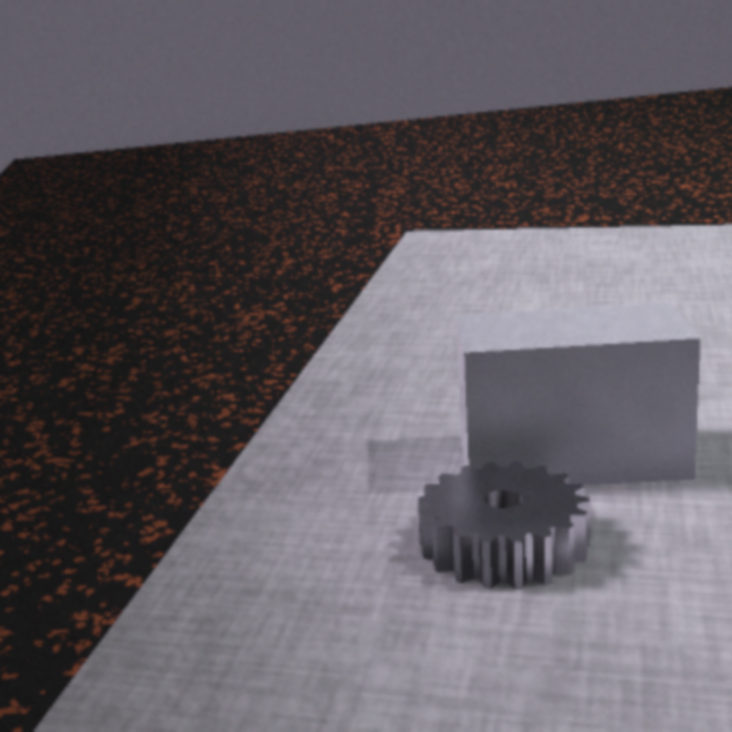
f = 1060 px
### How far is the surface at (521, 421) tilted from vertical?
approx. 0°

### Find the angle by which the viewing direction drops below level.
approx. 21°

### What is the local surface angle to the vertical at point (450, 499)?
approx. 90°

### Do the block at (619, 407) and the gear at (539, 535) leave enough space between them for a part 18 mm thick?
no

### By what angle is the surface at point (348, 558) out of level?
approx. 0°

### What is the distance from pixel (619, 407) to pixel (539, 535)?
approx. 68 mm

